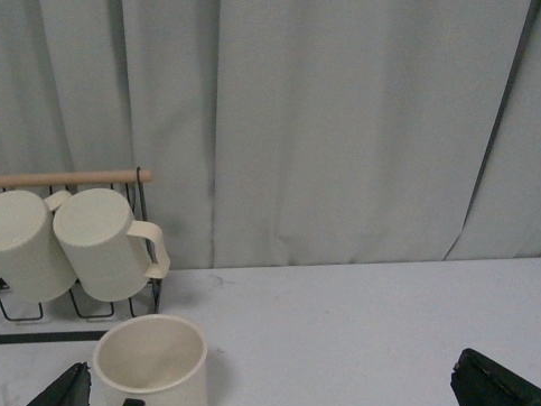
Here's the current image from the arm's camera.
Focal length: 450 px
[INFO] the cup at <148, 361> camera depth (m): 0.433
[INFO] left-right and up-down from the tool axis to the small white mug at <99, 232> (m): left 0.118 / down 0.109
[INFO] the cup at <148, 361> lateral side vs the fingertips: left
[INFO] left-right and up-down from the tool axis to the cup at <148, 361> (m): left 0.076 / down 0.228
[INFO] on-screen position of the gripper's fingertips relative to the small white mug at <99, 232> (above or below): below
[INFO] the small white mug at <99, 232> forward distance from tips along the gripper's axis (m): 0.294
